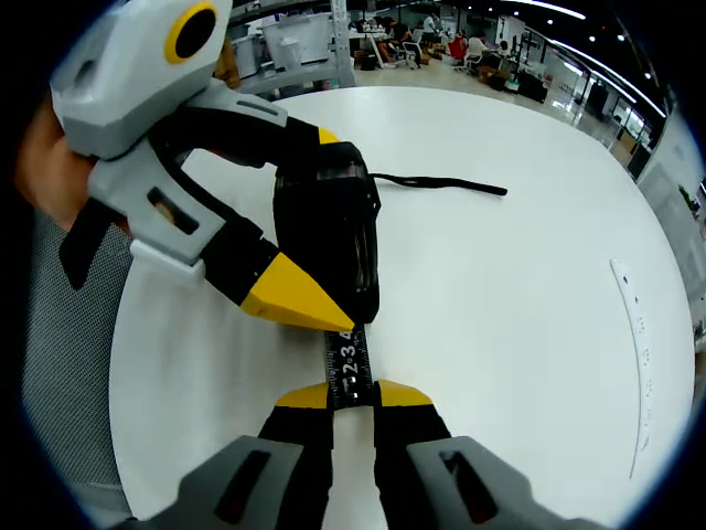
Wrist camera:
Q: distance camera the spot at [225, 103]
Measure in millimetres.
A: 86 millimetres
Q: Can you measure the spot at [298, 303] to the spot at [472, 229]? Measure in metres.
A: 0.155 metres
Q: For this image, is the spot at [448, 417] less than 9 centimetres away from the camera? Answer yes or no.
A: no
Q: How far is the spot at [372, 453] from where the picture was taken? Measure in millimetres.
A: 103 millimetres
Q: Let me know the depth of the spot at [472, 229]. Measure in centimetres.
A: 17.3 centimetres
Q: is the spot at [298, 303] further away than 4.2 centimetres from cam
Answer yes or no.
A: yes
